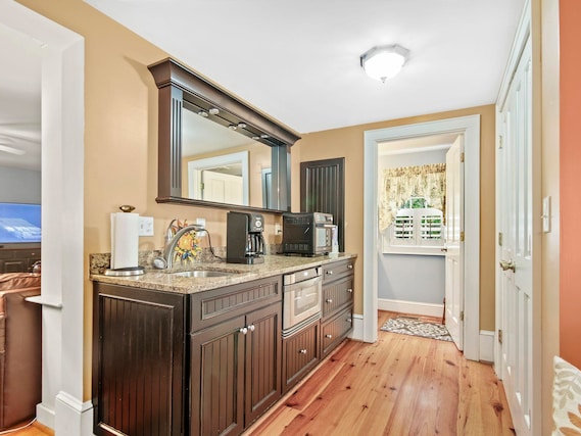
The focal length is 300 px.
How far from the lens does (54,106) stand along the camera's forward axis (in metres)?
1.61

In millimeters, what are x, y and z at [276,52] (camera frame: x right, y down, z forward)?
(-88, -1057, 1904)

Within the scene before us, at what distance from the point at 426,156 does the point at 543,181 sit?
3.13 metres

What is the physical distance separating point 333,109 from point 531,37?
168cm

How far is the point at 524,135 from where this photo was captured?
1.46 m

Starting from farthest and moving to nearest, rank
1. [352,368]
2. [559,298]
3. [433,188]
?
[433,188] → [352,368] → [559,298]

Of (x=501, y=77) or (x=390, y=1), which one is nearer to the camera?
(x=390, y=1)

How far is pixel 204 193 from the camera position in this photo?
221 cm

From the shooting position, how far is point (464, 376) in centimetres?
228

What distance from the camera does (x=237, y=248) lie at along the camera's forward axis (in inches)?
84.1

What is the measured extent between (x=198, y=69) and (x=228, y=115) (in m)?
0.37

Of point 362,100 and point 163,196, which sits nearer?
point 163,196

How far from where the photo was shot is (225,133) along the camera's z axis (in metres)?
2.46

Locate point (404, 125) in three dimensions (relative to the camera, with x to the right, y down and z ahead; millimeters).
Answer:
(1145, -927, 2918)

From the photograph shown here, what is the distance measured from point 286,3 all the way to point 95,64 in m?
1.05

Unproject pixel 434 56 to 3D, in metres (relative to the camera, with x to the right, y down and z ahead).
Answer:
(0.93, -1.04, 1.88)

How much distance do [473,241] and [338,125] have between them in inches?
68.8

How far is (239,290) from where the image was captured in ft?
5.06

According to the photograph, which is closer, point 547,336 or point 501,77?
point 547,336

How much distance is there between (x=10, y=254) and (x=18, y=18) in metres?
5.10

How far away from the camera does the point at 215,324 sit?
1399mm

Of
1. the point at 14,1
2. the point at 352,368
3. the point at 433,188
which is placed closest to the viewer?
the point at 14,1

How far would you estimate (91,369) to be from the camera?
5.23 feet
